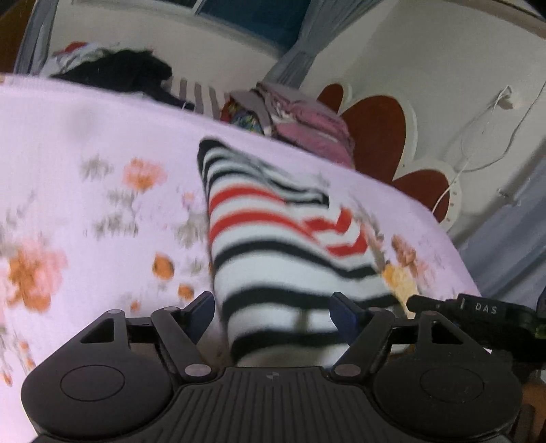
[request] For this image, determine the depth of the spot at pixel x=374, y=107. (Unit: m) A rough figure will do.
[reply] 1.28 m.
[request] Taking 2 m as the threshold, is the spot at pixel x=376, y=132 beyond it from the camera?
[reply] No.
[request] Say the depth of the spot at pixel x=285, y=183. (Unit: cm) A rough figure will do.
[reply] 34 cm.
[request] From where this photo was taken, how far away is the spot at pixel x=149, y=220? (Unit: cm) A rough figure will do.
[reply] 24 cm.
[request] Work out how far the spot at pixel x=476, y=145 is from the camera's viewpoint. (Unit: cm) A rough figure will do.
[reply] 84 cm.
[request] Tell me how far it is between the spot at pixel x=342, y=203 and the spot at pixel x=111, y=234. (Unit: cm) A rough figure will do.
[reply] 41 cm.
